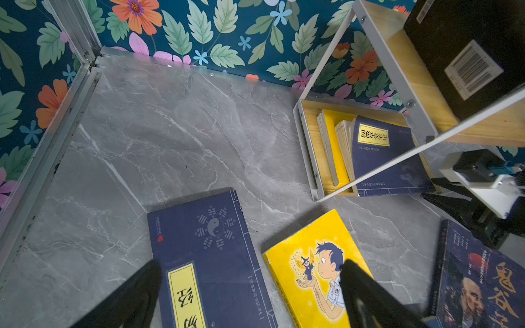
[request] Which horizontal direction in the camera image points from the yellow cartoon book seen at <305, 260> toward the yellow label seen at <186, 304>: right or left?
[A] right
[B] left
[reply] B
[request] Would a small move of the gripper to the camera's left take it farther from the yellow label seen at <186, 304>?
[A] yes
[B] no
[reply] B
[request] If a robot asked for the item further left, in the camera's view, chose wrongly, which did it take, the navy book seen at <212, 294> or the yellow cartoon book seen at <305, 260>?
[A] the yellow cartoon book
[B] the navy book
[reply] A
